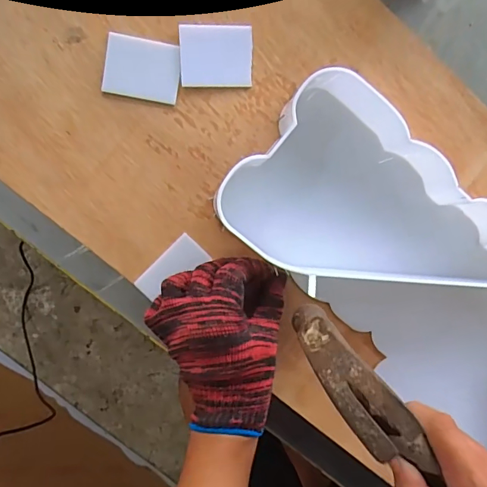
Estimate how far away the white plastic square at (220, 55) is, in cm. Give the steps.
Endpoints: (179, 55), (252, 55)
Actual size ~ 6.3 cm
Size in the image = 252 - 179 = 73 px
Focal length ~ 440 px
Depth = focal length * actual size / size in the image = 440 * 6.3 / 73 = 38.0 cm
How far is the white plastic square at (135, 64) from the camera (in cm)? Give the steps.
Endpoints: (104, 62), (180, 77)
Actual size ~ 6.6 cm
Size in the image = sqrt((180 - 104)**2 + (77 - 62)**2) = 77 px
Depth = focal length * actual size / size in the image = 440 * 6.6 / 77 = 37.7 cm
